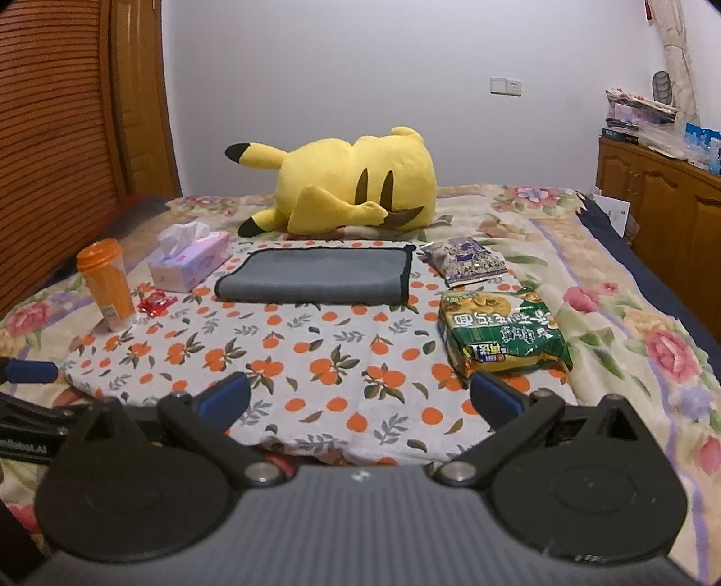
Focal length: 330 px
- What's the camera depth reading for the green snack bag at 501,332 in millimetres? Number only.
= 345
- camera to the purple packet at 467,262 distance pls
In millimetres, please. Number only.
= 530
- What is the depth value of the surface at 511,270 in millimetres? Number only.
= 571
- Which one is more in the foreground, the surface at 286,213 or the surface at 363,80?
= surface at 286,213
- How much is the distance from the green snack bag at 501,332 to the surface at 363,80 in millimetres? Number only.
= 1646
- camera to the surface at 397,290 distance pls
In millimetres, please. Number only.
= 464
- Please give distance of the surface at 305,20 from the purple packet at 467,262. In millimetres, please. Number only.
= 1710
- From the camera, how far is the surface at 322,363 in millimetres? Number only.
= 377
